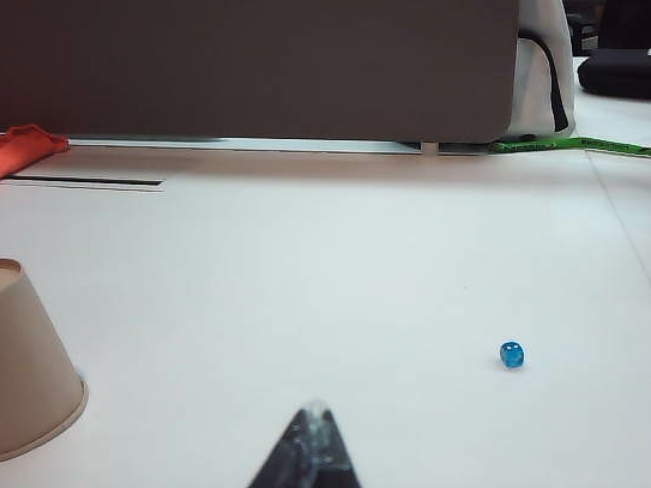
Q1. how much do we shift the wrist sideways to center the fingers on the cup at [17, 362]
A1. left by 7.1 inches

Q2. If I wanted my jaws lined up with the blue die at [512, 355], how far would I slide sideways?
A2. right by 3.9 inches

Q3. From the tips of the fingers, how far forward along the approach axis is the cup at [17, 362]?
A3. ~5.5 inches

Q4. How much reach is still needed along the approach axis to get level with the blue die at [512, 355]?
A4. ~7.2 inches

